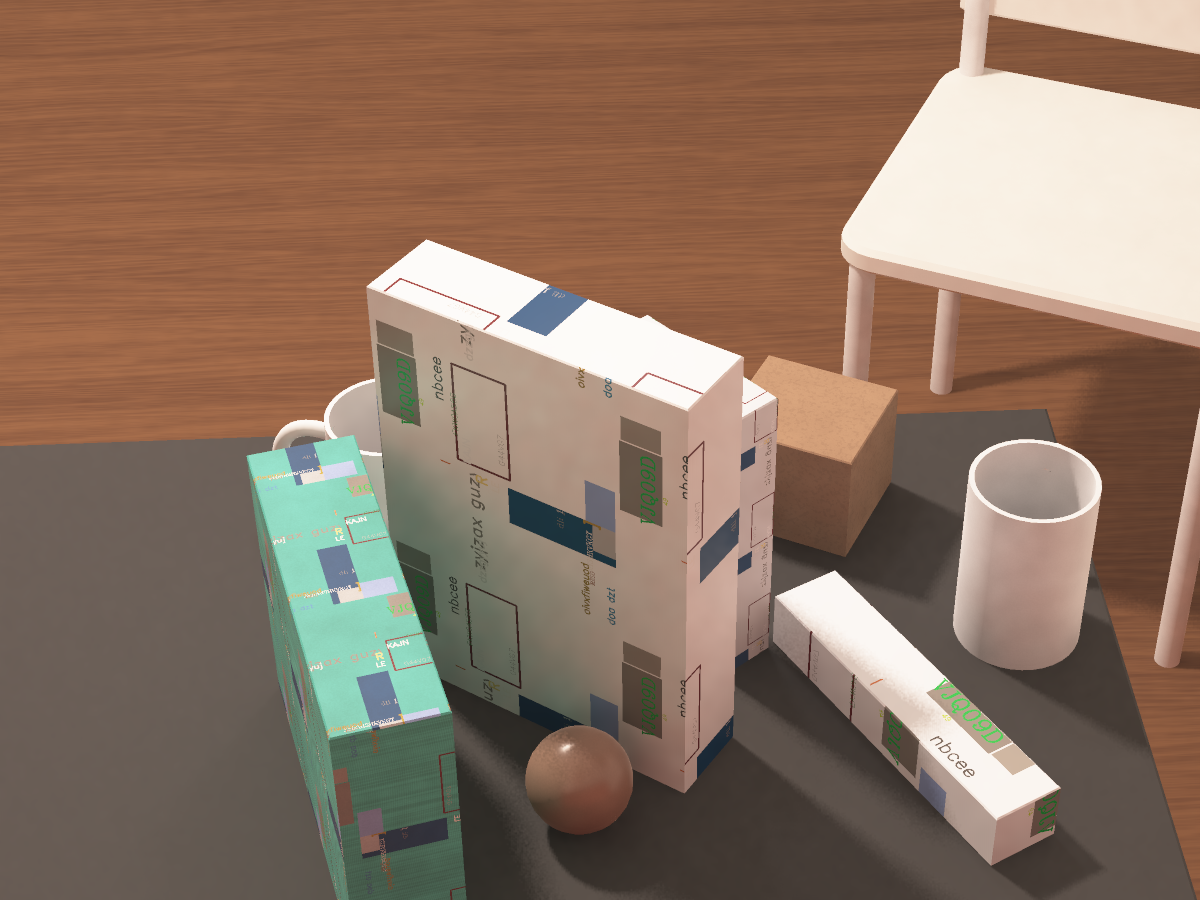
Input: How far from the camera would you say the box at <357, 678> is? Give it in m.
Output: 1.09 m.
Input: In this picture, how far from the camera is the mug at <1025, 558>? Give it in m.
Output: About 1.28 m from the camera.
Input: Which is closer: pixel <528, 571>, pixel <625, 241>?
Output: I'd say pixel <528, 571>.
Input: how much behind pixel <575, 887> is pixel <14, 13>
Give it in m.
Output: 2.60 m behind.
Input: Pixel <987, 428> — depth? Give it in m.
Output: Around 1.50 m.
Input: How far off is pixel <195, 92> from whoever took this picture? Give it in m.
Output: I'd estimate 3.60 m.
